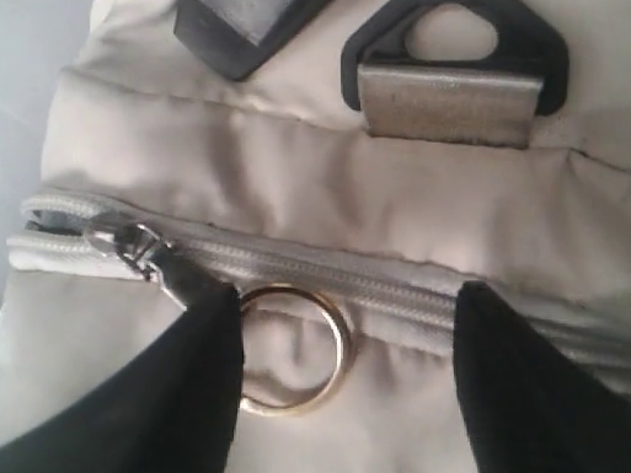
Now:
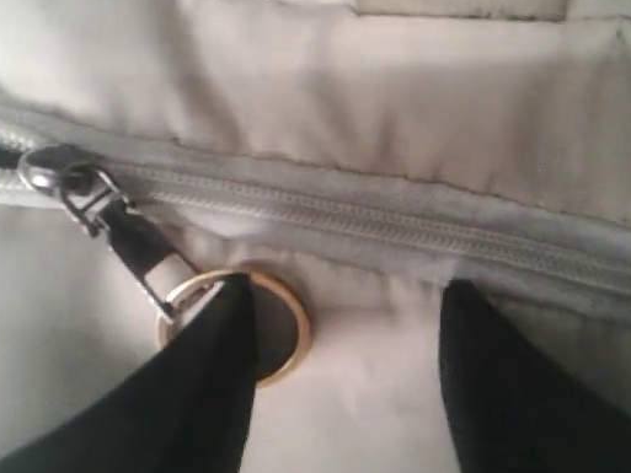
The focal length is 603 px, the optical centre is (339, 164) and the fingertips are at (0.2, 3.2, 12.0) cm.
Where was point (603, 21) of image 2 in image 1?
[555, 151]
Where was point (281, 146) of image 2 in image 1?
[300, 231]
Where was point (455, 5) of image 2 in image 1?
[445, 133]
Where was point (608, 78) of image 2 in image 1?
[560, 190]
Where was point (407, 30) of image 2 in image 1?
[408, 148]
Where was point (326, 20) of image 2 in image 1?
[345, 138]
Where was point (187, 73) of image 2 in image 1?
[232, 173]
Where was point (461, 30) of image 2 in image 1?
[449, 150]
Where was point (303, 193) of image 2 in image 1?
[314, 264]
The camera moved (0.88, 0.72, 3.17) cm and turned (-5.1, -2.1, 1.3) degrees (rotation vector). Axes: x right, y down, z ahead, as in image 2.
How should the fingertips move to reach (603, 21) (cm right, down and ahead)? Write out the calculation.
In image 1: (555, 151)
Lens distortion: small
Corrected for the turn = (555, 151) rotated by (5.1, 2.1, -1.3) degrees = (581, 91)
Parallax in y = 91 - 21 = 70 px
Pixels from centre = 91 - 164 = -73 px
Depth = (focal length * move down - pixels from centre * move ahead) / parallax = (603 * 0.72 - (-73) * 3.17) / 70 = (434.16 - (-231.41)) / 70 = 665.57 / 70 = 9.5 cm
Right of the camera = (x - centre x) * depth / focal length = (603 - 339) * 9.5 / 603 = 4.2 cm
Down from the camera = (y - centre y) * depth / focal length = (21 - 164) * 9.5 / 603 = -2.3 cm
From the fingertips = (right, down, depth) - fingertips = (4.2, -2.3, 9.5) - (0.2, 3.2, 12.0) = (4.0, -5.5, -2.5) cm
Between the fingers? no
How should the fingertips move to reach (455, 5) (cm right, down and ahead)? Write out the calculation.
In image 1: (445, 133)
Lens distortion: small
Corrected for the turn = (445, 133) rotated by (5.1, 2.1, -1.3) degrees = (468, 76)
Parallax in y = 76 - 5 = 71 px
Pixels from centre = 76 - 164 = -88 px
Depth = (focal length * move down - pixels from centre * move ahead) / parallax = (603 * 0.72 - (-88) * 3.17) / 71 = (434.16 - (-278.96)) / 71 = 713.12 / 71 = 10.0 cm
Right of the camera = (x - centre x) * depth / focal length = (455 - 339) * 10.0 / 603 = 1.9 cm
Down from the camera = (y - centre y) * depth / focal length = (5 - 164) * 10.0 / 603 = -2.6 cm
From the fingertips = (right, down, depth) - fingertips = (1.9, -2.6, 10.0) - (0.2, 3.2, 12.0) = (1.7, -5.8, -2.0) cm
Between the fingers? no
